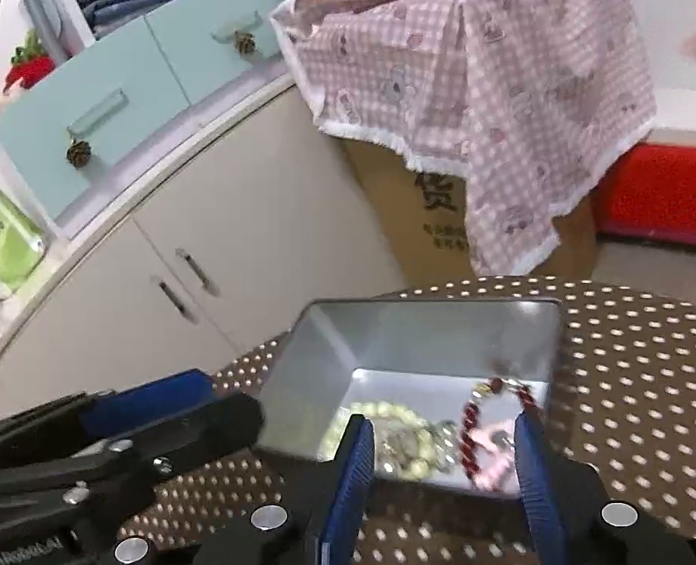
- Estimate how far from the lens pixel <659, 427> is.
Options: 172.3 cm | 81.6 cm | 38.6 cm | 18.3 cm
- 18.3 cm
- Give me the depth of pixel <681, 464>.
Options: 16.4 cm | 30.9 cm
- 16.4 cm
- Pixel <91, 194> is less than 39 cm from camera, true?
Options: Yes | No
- No
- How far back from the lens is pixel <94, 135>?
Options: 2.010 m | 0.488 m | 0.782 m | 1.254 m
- 0.782 m
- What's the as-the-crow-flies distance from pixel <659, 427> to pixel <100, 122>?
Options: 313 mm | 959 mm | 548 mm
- 959 mm
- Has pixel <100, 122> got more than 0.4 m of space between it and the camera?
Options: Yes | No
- Yes
